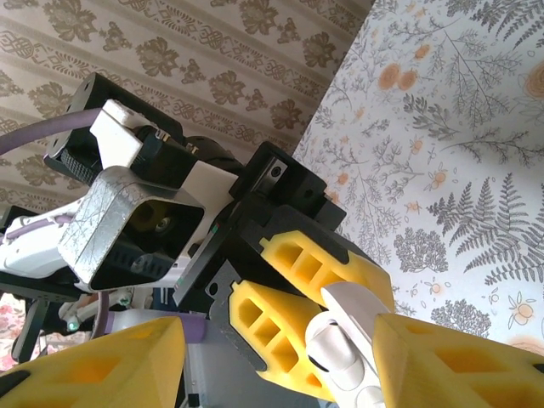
Which is at less depth: the point at (x=19, y=156) or the point at (x=477, y=38)? point at (x=477, y=38)
I need to know: is the point at (x=466, y=66) over 0.8 metres from the camera? True or false? False
Which is the closer of the two, the point at (x=480, y=208) or the point at (x=428, y=115)? point at (x=480, y=208)
If I'm looking through this camera, how far away is the point at (x=7, y=269)? (in m) Just the number. 0.355
From this vantage point, how far off is the point at (x=491, y=58)? (in m) Just the number. 0.353
Give the 3D distance separating the point at (x=7, y=269) and the point at (x=491, y=58). (in m) Just the number. 0.570
